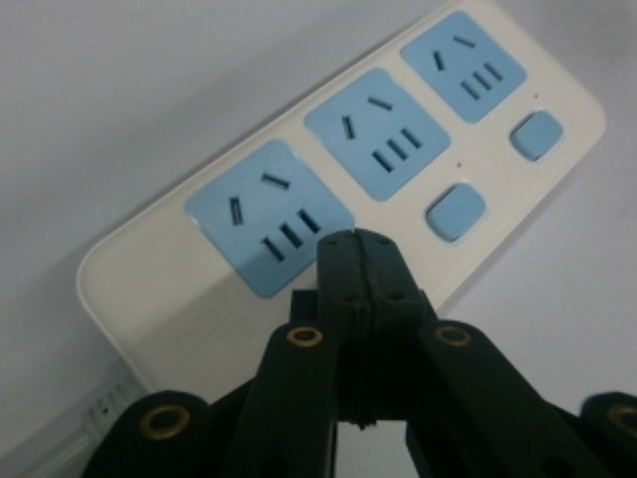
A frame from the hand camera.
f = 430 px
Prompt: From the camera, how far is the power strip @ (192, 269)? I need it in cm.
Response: 10.9 centimeters

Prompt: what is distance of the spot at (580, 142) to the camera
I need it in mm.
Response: 143 millimeters

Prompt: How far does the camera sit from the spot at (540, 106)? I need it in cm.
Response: 14.3 centimeters

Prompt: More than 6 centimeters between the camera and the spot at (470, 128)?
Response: yes

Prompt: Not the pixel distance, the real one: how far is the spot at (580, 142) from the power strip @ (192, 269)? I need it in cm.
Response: 12.9 centimeters

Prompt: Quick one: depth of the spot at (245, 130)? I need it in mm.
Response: 156 millimeters

